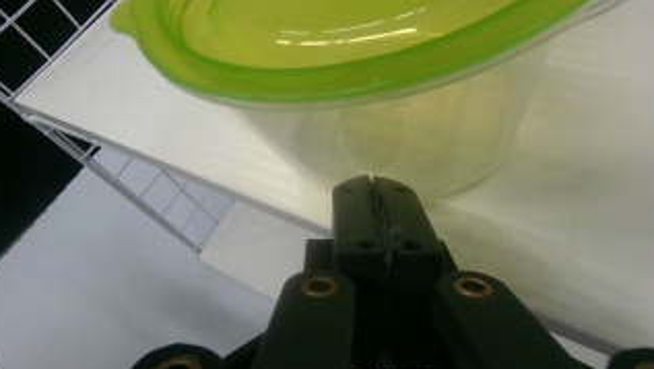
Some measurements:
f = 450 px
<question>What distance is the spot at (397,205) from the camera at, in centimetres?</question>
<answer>9.8 centimetres</answer>
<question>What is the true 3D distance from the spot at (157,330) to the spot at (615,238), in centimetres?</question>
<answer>34.4 centimetres</answer>
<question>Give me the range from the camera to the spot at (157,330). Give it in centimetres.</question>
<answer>36.0 centimetres</answer>
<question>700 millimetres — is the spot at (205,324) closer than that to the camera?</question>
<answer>yes</answer>
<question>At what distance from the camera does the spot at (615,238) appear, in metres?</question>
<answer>0.106 metres</answer>
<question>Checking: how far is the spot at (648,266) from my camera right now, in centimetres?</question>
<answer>9.6 centimetres</answer>
